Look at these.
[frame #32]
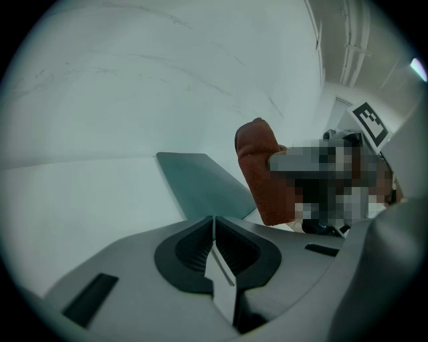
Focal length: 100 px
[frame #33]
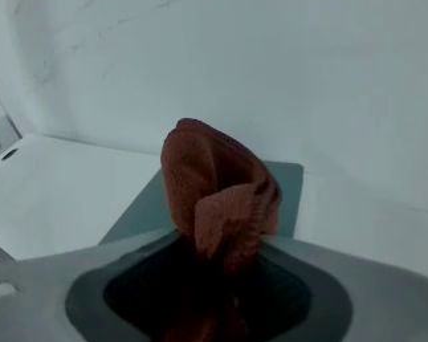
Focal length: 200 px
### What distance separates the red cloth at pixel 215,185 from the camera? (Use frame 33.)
11.3 cm.

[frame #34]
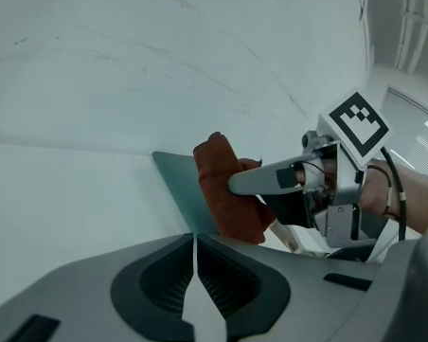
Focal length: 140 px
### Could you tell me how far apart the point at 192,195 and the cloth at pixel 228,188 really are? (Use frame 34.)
9.0 cm.

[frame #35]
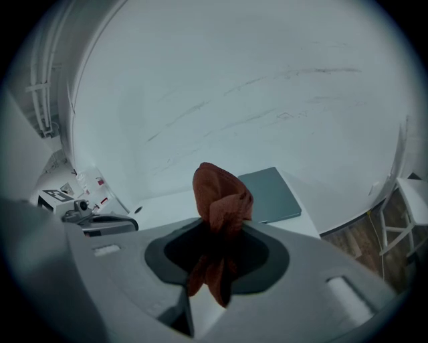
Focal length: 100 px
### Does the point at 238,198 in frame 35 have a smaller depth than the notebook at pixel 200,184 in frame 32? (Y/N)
Y.

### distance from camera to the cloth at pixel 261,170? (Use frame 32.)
12.4 cm.

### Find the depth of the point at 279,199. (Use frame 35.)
23.3 cm.

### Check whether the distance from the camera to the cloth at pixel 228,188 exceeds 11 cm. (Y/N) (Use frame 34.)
Y.

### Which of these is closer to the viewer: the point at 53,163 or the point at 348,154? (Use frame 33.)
The point at 348,154.

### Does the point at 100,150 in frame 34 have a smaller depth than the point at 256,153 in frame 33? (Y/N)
N.

